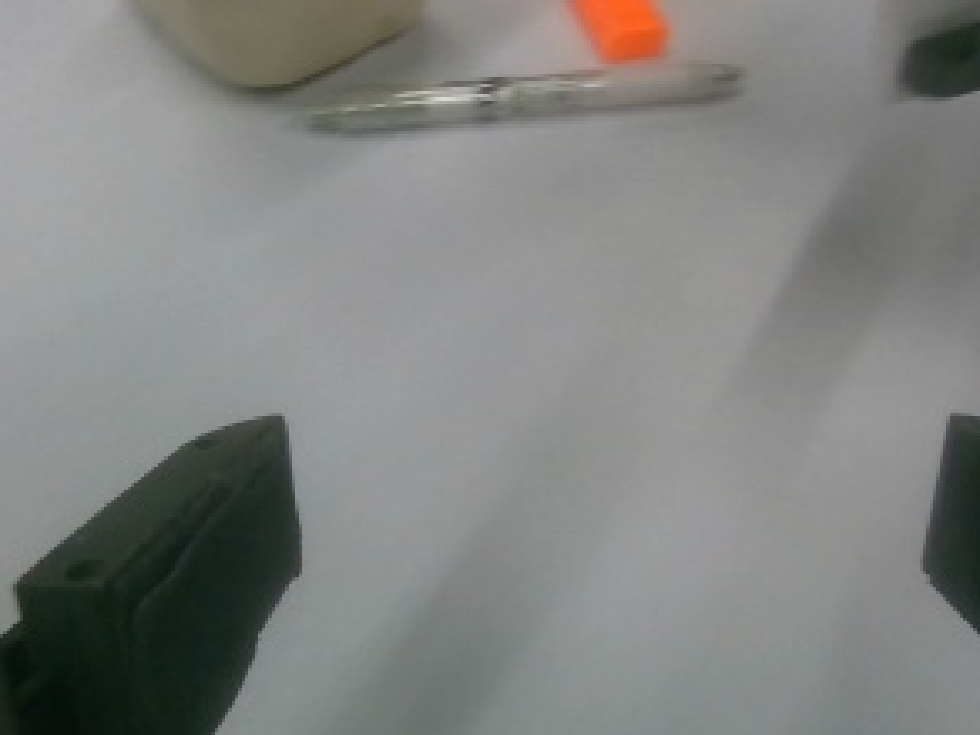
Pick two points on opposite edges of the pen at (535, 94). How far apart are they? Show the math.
Physical size ≈ 14.5 cm
Opposite edges: (306, 117), (744, 74)
Size in pixels = √((744 - 306)² + (117 - 74)²) = 440 px
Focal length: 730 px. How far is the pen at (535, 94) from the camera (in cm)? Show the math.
Depth = focal length · physical size / size in pixels = 730 · 14.5 / 440 = 24.1 cm
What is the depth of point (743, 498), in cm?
17.9
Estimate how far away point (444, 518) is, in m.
0.167
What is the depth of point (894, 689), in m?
0.161
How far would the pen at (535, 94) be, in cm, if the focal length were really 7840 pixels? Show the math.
Depth = focal length · physical size / size in pixels = 7840 · 14.5 / 440 = 258.4 cm
